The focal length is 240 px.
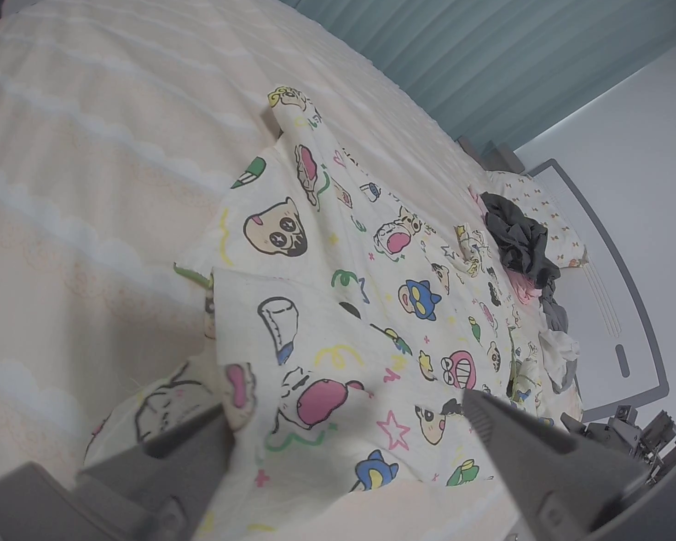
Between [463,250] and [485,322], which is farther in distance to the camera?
[463,250]

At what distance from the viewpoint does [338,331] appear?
5.21 inches

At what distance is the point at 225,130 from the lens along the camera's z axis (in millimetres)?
175

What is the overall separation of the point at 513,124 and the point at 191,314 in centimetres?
203.1

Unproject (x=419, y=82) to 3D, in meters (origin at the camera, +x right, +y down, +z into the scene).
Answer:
(0.445, -1.088, 1.111)

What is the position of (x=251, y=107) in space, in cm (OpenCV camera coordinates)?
(-9.0, -16.2, 20.7)

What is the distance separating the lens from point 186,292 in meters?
0.115

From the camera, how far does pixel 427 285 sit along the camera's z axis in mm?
234

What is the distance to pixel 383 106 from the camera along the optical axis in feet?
1.713

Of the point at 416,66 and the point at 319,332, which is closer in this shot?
the point at 319,332

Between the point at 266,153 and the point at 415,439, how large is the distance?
0.776ft

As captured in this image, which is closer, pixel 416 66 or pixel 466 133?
pixel 416 66

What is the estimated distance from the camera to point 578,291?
32.27 inches

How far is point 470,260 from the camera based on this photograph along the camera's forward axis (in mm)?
339

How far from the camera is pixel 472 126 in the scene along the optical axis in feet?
4.372

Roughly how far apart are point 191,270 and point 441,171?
597mm

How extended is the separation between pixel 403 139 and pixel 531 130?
5.422 feet

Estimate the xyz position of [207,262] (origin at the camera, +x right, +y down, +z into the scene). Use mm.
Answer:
(-73, -5, 125)

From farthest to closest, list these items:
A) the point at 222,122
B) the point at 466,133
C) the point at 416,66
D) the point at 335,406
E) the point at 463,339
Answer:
1. the point at 466,133
2. the point at 416,66
3. the point at 463,339
4. the point at 222,122
5. the point at 335,406

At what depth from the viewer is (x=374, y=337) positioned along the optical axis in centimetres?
14.7

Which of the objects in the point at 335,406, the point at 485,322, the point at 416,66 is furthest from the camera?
the point at 416,66

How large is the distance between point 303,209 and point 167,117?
5.36 inches

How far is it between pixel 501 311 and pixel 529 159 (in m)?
1.711
